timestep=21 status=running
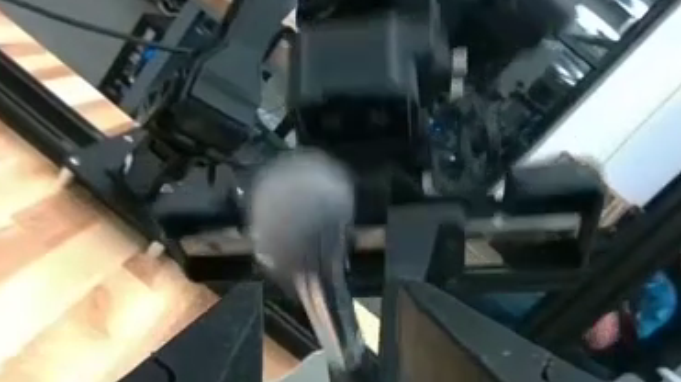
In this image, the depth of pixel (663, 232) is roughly 48 cm.
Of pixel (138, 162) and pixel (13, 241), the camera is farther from pixel (138, 162).
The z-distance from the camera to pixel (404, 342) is 10 cm.
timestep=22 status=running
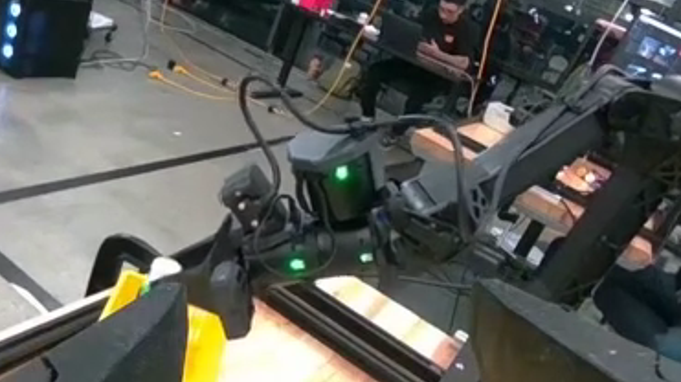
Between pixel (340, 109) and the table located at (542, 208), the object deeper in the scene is pixel (340, 109).
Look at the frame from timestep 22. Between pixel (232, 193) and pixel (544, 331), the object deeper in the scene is pixel (232, 193).
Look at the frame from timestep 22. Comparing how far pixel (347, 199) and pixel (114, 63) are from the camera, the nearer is pixel (347, 199).
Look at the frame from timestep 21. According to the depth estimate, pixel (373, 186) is 25 cm from the camera.
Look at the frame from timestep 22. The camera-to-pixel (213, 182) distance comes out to 305 cm.
